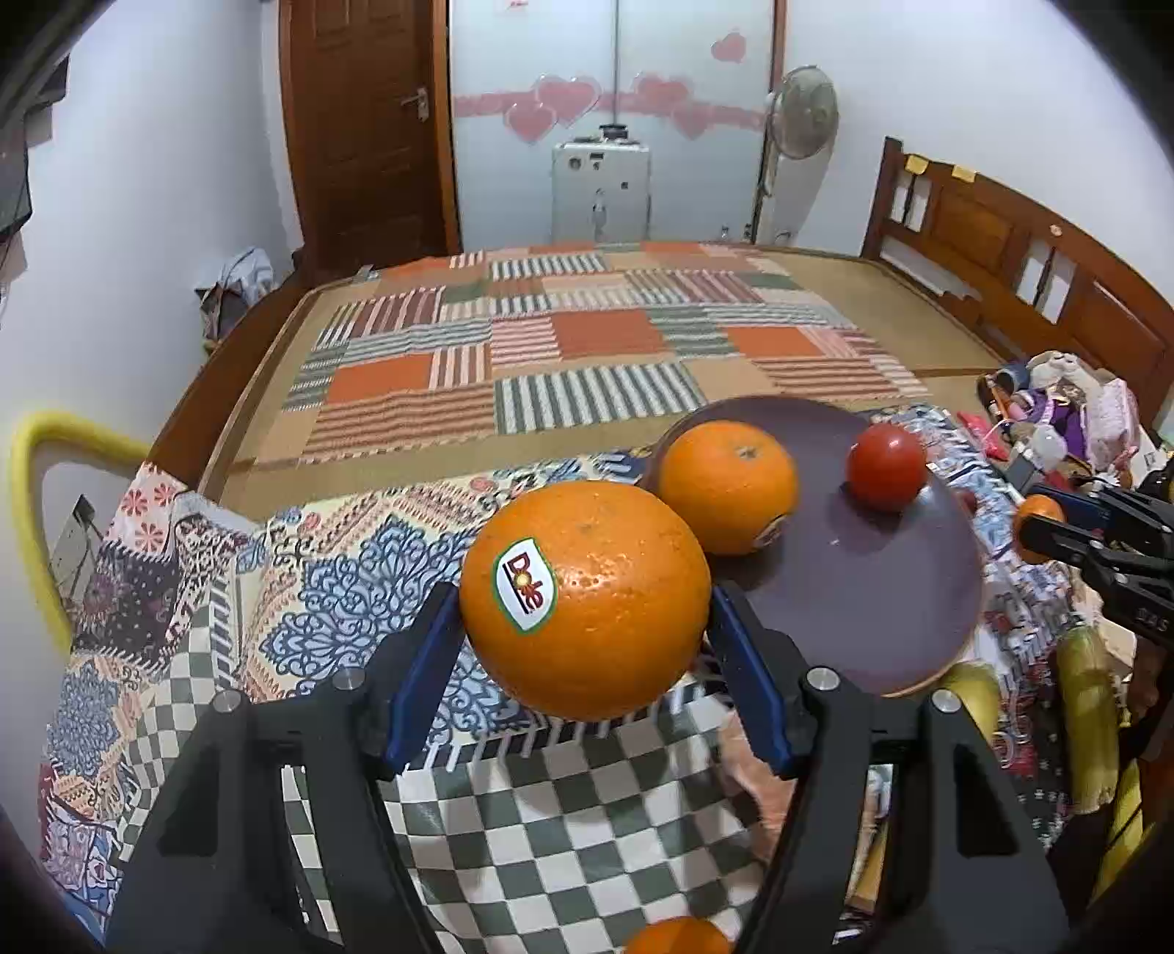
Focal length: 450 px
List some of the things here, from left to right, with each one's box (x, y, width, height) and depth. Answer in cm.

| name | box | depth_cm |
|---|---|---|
| patchwork mat | [255, 243, 672, 224] | 72.9 |
| white metal case | [552, 139, 99, 104] | 141.3 |
| dark round plate | [642, 396, 340, 298] | 17.7 |
| red tomato | [847, 423, 80, 89] | 19.7 |

